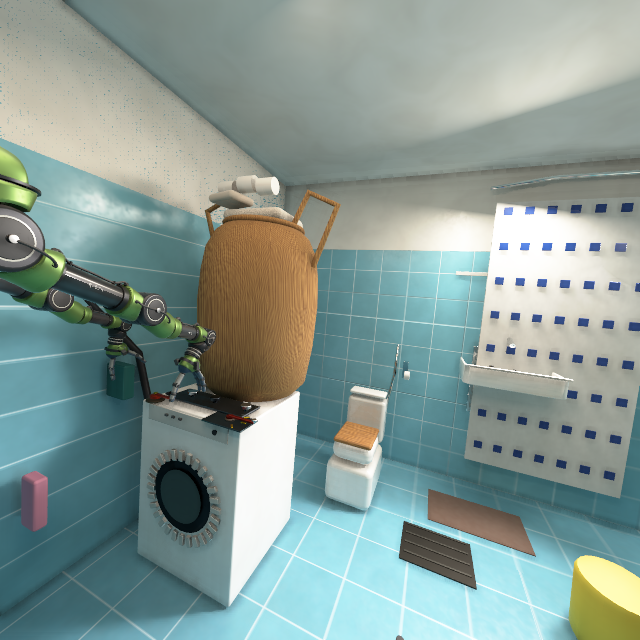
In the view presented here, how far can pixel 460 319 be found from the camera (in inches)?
93.36

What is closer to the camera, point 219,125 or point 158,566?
point 158,566

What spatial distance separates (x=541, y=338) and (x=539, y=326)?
3.54 inches

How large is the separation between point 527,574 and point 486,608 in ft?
1.330

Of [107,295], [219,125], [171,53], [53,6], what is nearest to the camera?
[107,295]

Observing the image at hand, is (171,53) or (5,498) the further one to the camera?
(171,53)

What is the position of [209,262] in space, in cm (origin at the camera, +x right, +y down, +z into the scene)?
(-57.8, -30.1, 146.6)

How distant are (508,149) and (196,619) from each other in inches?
126.36

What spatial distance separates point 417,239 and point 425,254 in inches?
6.00

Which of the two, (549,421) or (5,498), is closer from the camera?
(5,498)

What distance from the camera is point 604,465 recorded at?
77.44 inches

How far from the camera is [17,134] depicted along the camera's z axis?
3.568ft

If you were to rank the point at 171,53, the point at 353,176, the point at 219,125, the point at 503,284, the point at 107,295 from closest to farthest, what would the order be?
the point at 107,295
the point at 171,53
the point at 219,125
the point at 503,284
the point at 353,176

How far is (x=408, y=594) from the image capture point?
4.664ft

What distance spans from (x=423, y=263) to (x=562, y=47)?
144.1cm

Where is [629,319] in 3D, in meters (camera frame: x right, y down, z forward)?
(2.087, -0.003, 1.888)

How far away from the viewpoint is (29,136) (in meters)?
1.119

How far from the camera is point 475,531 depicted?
185.3 cm

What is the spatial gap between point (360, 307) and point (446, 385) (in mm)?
1022

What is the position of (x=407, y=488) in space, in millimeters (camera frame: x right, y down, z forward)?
(702, 1353, 2248)

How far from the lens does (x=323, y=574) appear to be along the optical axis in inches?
58.58

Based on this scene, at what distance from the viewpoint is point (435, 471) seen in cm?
249.3

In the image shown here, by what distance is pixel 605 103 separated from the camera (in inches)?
57.96
